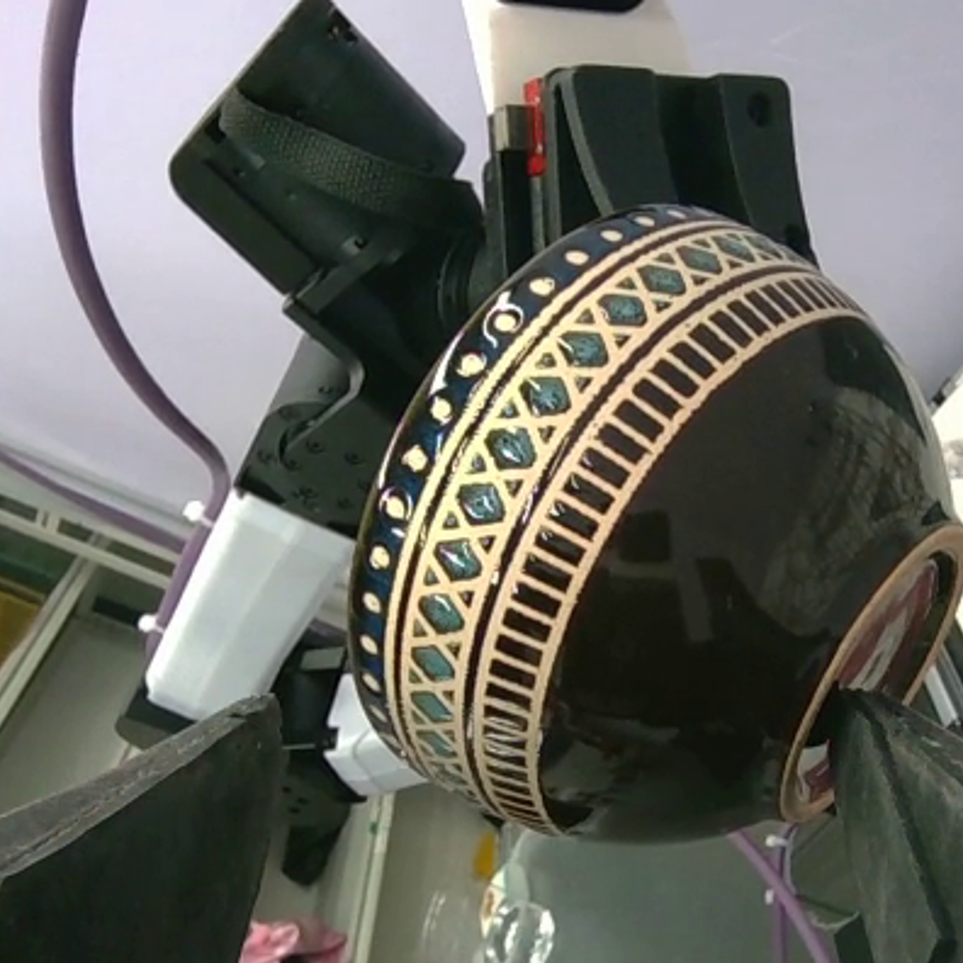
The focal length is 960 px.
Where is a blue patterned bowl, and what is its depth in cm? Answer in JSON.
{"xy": [657, 521], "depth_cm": 12.0}
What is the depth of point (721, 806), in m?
0.14
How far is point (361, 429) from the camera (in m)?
0.32
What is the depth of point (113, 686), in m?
2.19
